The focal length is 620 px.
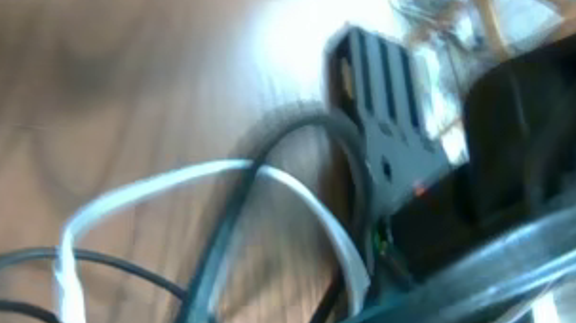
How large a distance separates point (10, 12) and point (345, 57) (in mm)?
250

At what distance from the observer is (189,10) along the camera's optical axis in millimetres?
457

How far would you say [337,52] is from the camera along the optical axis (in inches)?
20.23

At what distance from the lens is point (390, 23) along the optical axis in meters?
0.59

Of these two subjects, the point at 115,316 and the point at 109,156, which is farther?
the point at 109,156

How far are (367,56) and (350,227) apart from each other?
0.501ft

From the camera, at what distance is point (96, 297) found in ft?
0.96

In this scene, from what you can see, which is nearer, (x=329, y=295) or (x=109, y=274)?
(x=109, y=274)

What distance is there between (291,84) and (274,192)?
10.6cm

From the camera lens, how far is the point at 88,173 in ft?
1.09

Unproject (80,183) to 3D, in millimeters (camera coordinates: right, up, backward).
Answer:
(-113, -11, -327)

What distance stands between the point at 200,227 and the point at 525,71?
0.582ft

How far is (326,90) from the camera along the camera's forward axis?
0.48 metres

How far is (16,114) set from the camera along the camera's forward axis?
0.33 m

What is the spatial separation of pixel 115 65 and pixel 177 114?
51 millimetres

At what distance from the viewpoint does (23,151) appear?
31.9 centimetres

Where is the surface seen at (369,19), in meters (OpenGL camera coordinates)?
(0.067, 0.121, -0.572)

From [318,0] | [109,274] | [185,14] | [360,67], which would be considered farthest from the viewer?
[318,0]

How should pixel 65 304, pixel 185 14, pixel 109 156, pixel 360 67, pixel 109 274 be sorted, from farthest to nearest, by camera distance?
pixel 360 67
pixel 185 14
pixel 109 156
pixel 109 274
pixel 65 304

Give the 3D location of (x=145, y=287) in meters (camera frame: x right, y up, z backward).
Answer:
(-0.073, -0.065, -0.309)

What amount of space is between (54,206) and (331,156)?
0.662 feet

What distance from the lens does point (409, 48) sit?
0.55m

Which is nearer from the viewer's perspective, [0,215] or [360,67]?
[0,215]
